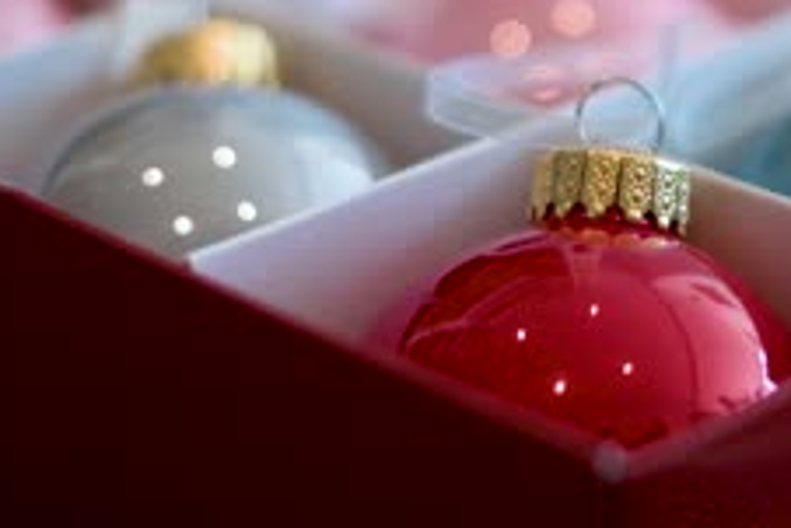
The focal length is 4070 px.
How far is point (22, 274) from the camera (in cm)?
61.4
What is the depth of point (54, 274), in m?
0.607
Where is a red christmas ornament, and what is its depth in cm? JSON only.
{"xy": [603, 309], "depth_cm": 59.2}
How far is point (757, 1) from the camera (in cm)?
75.1
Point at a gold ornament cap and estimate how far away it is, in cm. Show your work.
Location: (610, 187)
Opposite edges: (533, 180), (687, 197)
Span in the image = √((687 - 533)² + (197 - 180)²) = 155 px
Actual span ≈ 2.3 cm
Distance from the camera = focal length × actual span / span in the image = 4070 × 2.3 / 155 = 60.4 cm
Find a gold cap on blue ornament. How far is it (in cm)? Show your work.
Location: (211, 57)
Opposite edges: (138, 64), (274, 54)
Span in the image = √((274 - 138)² + (64 - 54)²) = 136 px
Actual span ≈ 2.3 cm
Distance from the camera = focal length × actual span / span in the image = 4070 × 2.3 / 136 = 68.8 cm
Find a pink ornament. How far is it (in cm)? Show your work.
Location: (551, 8)
Opposite edges: (376, 33), (722, 12)
Span in the image = √((722 - 376)² + (33 - 12)²) = 347 px
Actual span ≈ 6.2 cm
Distance from the camera = focal length × actual span / span in the image = 4070 × 6.2 / 347 = 72.7 cm
